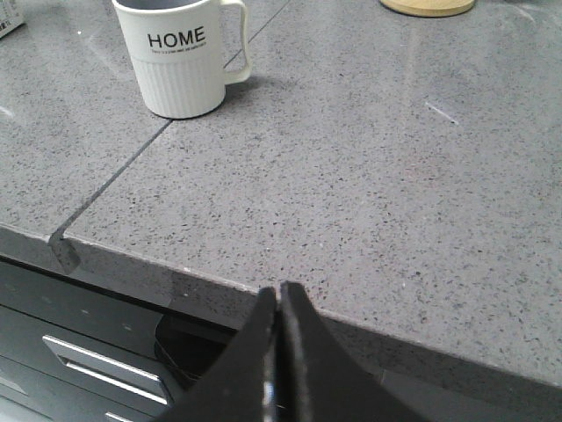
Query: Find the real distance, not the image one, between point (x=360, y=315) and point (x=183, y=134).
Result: 221 mm
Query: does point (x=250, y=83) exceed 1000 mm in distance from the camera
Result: no
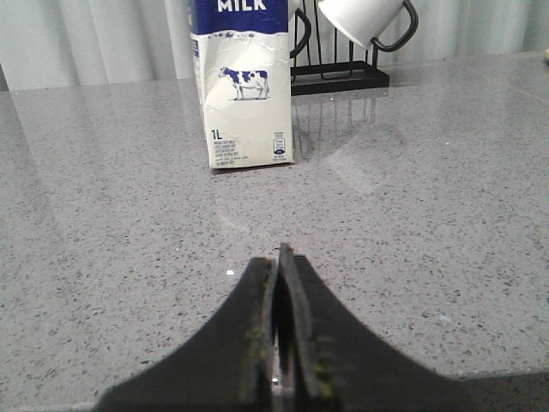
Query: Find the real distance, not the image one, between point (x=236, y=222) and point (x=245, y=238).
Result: 22 mm
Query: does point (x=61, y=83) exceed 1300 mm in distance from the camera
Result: no
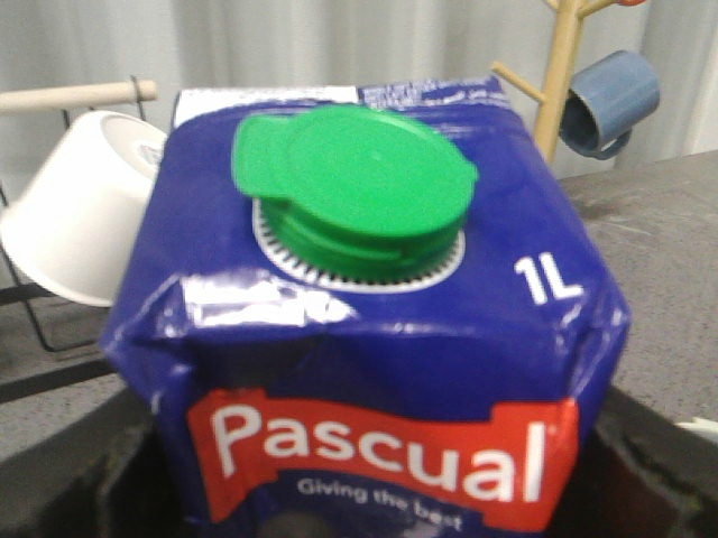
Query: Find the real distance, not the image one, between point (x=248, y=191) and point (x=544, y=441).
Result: 47 mm
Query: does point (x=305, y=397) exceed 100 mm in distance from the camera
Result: no
